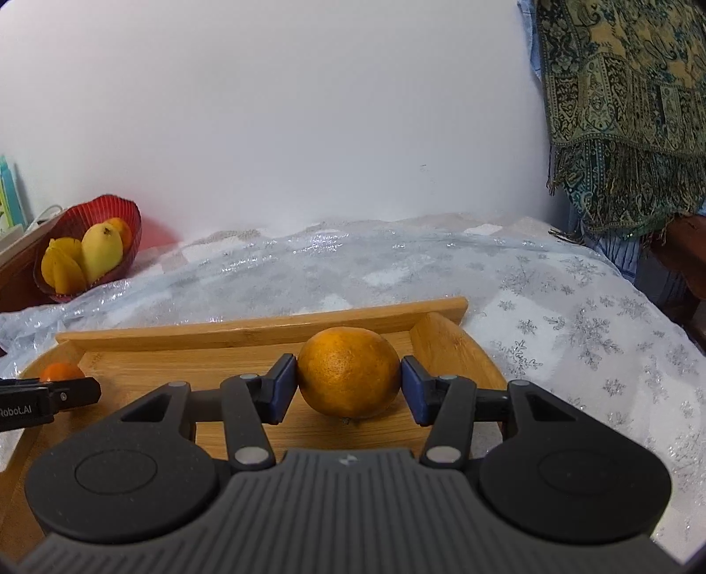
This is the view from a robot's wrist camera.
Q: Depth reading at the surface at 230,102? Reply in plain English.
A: The camera sees the surface at 230,102 at a depth of 441 mm.
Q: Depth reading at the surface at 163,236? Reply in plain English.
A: The camera sees the surface at 163,236 at a depth of 549 mm.
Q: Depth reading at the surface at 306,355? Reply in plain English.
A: The camera sees the surface at 306,355 at a depth of 133 mm.
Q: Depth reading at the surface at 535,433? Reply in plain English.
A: The camera sees the surface at 535,433 at a depth of 58 mm.
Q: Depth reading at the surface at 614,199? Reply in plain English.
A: The camera sees the surface at 614,199 at a depth of 363 mm.
